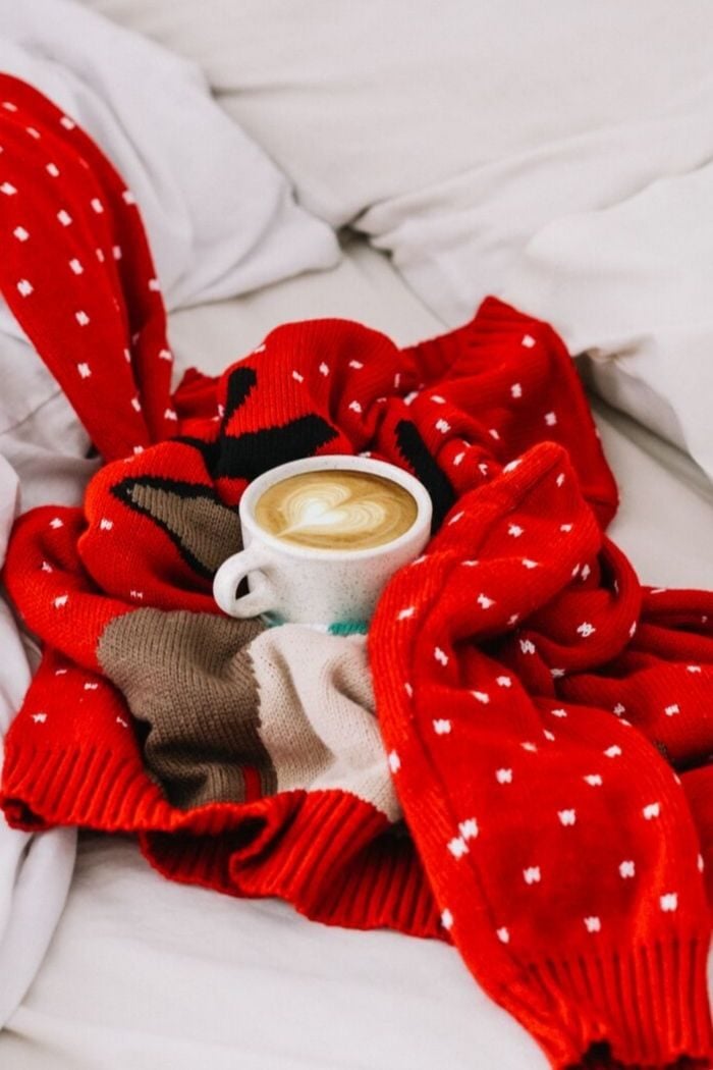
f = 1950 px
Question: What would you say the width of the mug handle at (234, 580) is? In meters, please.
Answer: about 0.028 meters

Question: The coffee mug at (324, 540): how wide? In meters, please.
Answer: about 0.086 meters

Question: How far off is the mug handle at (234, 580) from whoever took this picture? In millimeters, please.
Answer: about 938 millimeters

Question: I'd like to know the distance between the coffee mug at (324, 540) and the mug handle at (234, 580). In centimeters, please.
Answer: about 4.8 centimeters

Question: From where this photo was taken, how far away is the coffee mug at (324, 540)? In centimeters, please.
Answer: about 94.9 centimeters

